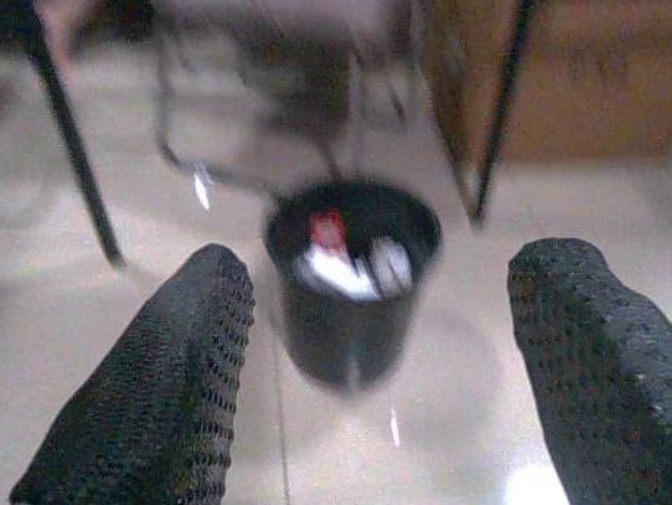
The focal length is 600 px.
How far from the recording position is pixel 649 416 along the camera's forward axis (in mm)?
63

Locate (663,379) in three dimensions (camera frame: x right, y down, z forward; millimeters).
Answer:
(35, 14, 64)

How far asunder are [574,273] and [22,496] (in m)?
0.079

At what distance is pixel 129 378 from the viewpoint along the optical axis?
0.222 ft

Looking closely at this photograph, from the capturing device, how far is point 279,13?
3.079 ft

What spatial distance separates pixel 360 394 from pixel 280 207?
316 mm

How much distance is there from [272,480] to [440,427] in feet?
0.848

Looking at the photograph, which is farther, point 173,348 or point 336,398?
point 336,398

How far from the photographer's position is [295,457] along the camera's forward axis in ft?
2.864

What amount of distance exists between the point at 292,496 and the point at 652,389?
84.4cm

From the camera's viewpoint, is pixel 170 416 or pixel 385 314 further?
pixel 385 314

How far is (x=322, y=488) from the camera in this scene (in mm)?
843

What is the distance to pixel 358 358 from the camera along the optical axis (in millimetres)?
870

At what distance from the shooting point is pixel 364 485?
0.845 metres

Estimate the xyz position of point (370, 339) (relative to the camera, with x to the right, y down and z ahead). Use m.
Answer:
(0.049, 0.120, 0.829)

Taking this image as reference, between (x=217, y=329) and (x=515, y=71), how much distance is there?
973 mm

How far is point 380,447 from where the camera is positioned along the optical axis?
880 mm

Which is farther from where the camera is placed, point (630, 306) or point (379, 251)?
point (379, 251)

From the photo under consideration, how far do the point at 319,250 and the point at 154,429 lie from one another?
2.889 feet

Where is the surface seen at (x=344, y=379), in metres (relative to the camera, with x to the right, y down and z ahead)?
(0.014, 0.194, 0.919)

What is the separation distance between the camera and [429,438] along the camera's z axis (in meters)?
0.888
